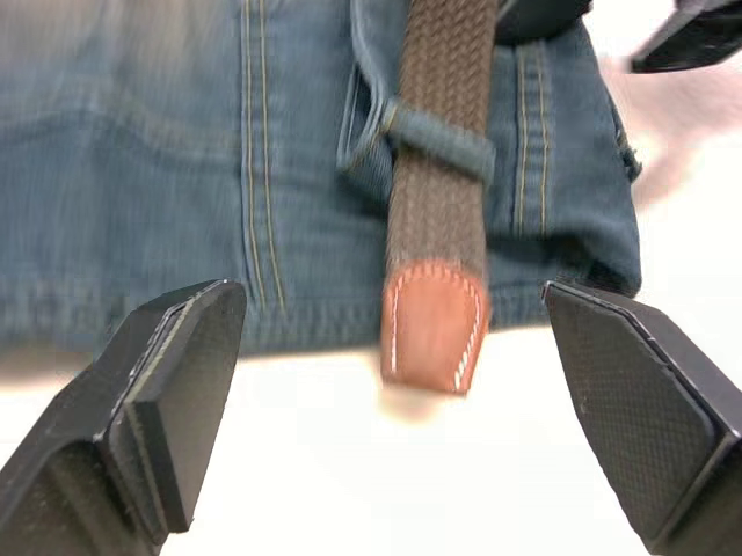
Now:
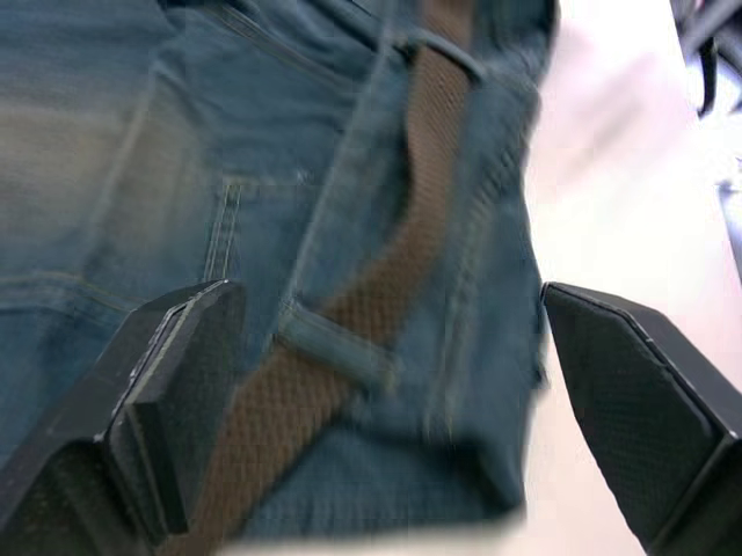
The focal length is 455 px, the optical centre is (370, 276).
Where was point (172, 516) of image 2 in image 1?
on the gripper
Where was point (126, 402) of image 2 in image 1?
on the gripper
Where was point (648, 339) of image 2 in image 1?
on the gripper
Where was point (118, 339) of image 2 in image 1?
on the gripper
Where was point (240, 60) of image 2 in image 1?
out of view
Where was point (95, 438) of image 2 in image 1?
on the gripper
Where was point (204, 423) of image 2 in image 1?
on the gripper
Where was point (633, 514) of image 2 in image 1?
on the gripper
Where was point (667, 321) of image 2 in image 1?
on the gripper
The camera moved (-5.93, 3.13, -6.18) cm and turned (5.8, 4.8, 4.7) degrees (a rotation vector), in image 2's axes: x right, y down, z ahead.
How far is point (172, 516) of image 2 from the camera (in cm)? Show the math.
In image 1: it moves with the camera, so can't triangulate
Depth ≈ 6.8 cm
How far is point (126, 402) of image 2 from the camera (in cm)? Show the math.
In image 1: it moves with the camera, so can't triangulate
Depth ≈ 5.7 cm
